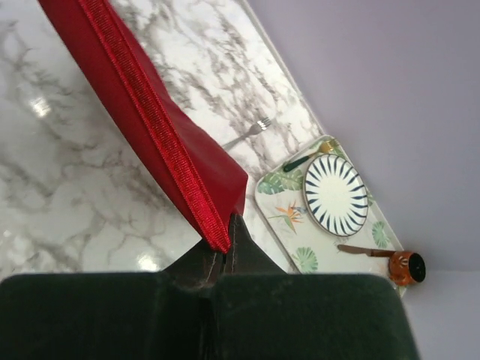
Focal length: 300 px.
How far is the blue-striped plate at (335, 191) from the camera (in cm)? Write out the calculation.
Real size ≈ 19.9 cm
Edges: (330, 154), (340, 235)
Apparent size = √((340 − 330)² + (235 − 154)²) = 82 px
Distance from the camera = focal length × real size ÷ apparent size = 300 × 19.9 ÷ 82 = 72.8 cm
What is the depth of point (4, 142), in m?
0.45
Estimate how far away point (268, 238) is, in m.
0.62
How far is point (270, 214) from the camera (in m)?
0.63
